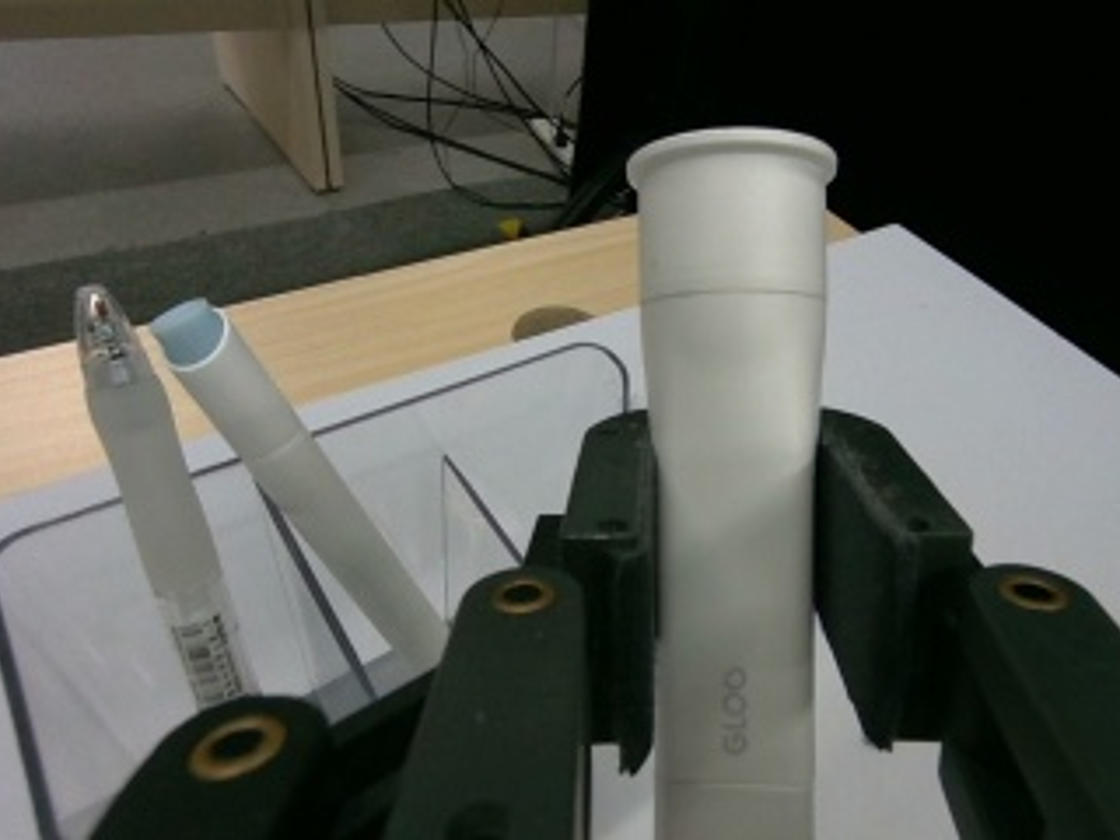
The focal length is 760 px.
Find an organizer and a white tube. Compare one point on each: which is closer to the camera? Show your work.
Organizer: pixel (453, 463), depth ~ 18.7 cm
White tube: pixel (211, 358), depth ~ 13.0 cm
Depths: 13.0 < 18.7
Answer: white tube
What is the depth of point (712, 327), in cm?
7.8
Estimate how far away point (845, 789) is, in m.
0.229
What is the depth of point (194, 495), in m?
0.136
